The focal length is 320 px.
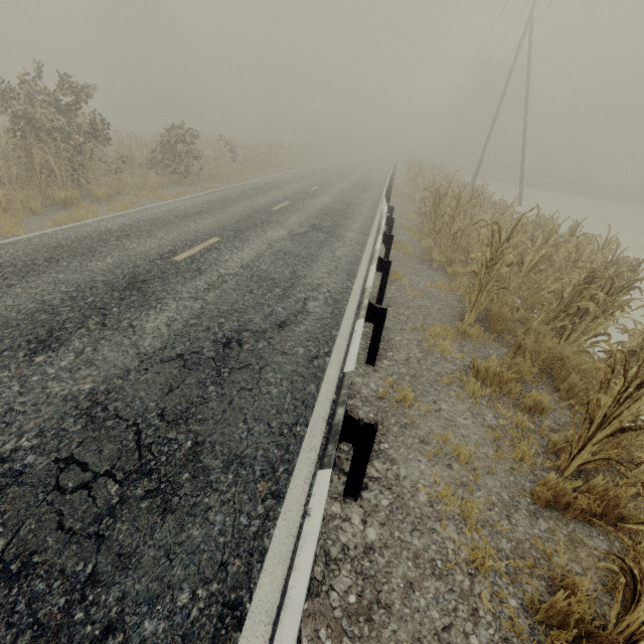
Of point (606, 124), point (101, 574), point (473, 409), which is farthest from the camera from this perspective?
point (606, 124)

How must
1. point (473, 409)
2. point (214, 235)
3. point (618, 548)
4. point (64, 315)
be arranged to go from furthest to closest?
point (214, 235) → point (64, 315) → point (473, 409) → point (618, 548)

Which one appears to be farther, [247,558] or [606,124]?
[606,124]

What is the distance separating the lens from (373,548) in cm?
252

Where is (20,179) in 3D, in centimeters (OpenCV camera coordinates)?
(-1038, -490, 1109)

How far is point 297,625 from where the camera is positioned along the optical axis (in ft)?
4.34

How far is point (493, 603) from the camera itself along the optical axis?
7.57ft

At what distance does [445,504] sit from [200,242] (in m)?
7.03

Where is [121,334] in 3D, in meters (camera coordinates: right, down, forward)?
(-2.56, 0.16, 4.11)

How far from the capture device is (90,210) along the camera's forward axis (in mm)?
9750

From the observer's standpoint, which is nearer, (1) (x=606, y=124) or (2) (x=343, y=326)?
(2) (x=343, y=326)

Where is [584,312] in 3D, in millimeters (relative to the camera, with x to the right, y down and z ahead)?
(4509, -164, 5539)

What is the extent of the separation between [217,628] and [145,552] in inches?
26.5

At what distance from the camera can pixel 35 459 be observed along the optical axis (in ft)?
8.45

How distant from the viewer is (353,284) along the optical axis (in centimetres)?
668

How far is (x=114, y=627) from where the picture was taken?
183 centimetres

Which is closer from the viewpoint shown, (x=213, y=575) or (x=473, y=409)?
(x=213, y=575)

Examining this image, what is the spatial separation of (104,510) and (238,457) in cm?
101

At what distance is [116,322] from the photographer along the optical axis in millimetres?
4324
